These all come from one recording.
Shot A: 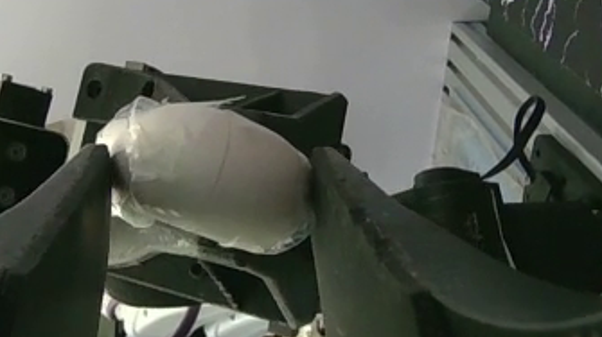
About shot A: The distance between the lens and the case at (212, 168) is 5.5 inches.
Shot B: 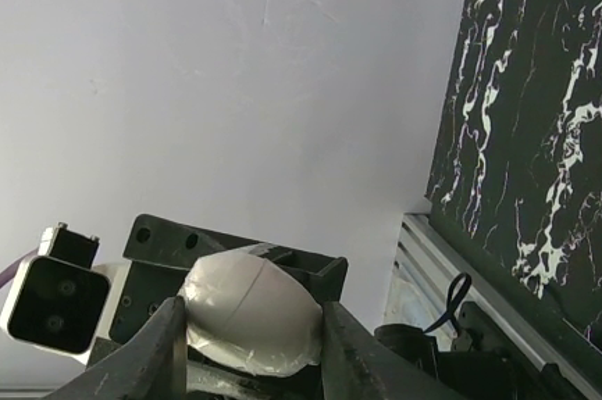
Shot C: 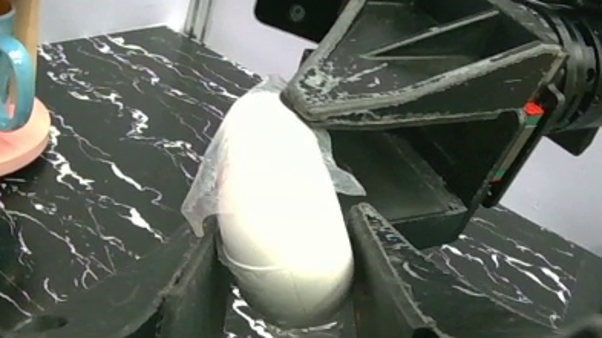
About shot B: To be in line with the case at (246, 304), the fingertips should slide 0.1 inches left.
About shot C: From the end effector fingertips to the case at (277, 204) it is 1.4 inches.
